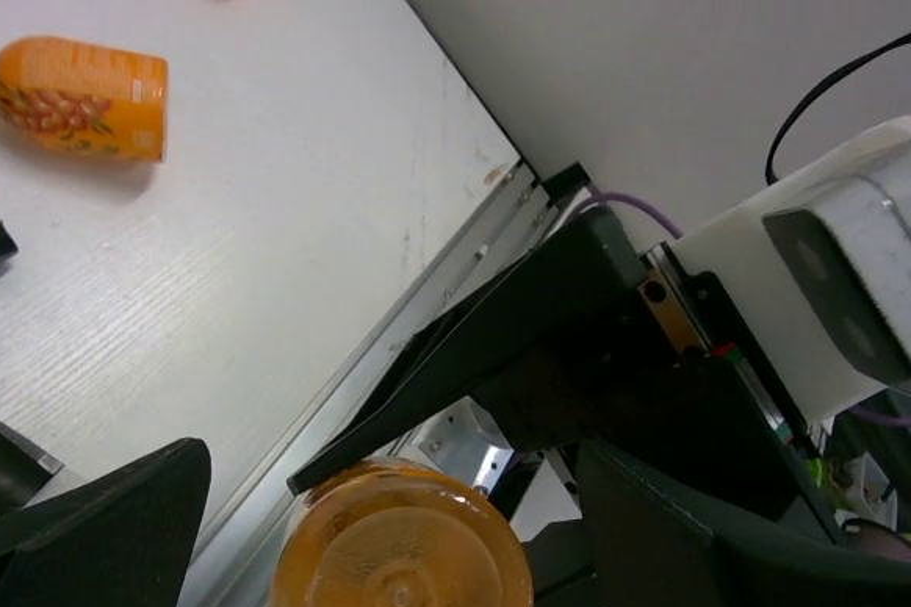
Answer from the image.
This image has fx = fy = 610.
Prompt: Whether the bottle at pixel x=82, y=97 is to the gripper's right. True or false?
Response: false

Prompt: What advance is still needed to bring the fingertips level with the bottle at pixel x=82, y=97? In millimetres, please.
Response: about 260 millimetres

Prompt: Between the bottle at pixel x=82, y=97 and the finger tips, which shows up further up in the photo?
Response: the bottle at pixel x=82, y=97

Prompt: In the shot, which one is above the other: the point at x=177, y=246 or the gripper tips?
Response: the point at x=177, y=246

